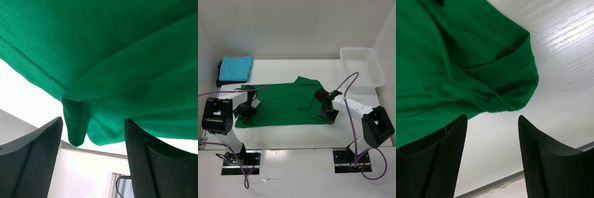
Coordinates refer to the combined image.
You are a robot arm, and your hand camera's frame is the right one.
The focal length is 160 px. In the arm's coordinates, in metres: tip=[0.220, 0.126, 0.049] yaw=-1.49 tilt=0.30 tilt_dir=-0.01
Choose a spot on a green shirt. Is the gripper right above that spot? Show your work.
Green shirt: at (412, 62)
Going straight down, the gripper lands at: (492, 100)
Offset right in the picture ≈ -0.074 m
Offset up in the picture ≈ 0.043 m
Picture right, in the arm's axes = (cos(yaw), sin(yaw)) = (cos(-1.49), sin(-1.49)) = (0.081, -0.997)
Picture up, in the arm's axes = (-sin(yaw), cos(yaw)) = (0.997, 0.081)
Move = offset right × picture right + offset up × picture up = -0.074 × (0.081, -0.997) + 0.043 × (0.997, 0.081) = (0.037, 0.077) m
New position = tip + move = (0.220, 0.126) + (0.037, 0.077) = (0.257, 0.203) m
Length of the move = √(0.037² + 0.077²) = 0.085 m
Lined up (within 0.02 m)? 0.085 ≥ 0.02, so no
